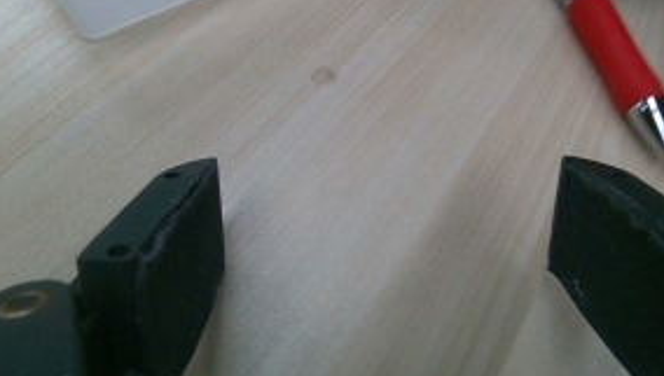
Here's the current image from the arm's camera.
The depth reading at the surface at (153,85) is 5 inches.
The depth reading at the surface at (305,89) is 5 inches.
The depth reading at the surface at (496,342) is 4 inches.
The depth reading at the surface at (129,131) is 5 inches.
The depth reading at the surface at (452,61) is 5 inches.
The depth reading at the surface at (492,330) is 4 inches.
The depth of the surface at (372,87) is 5 inches.
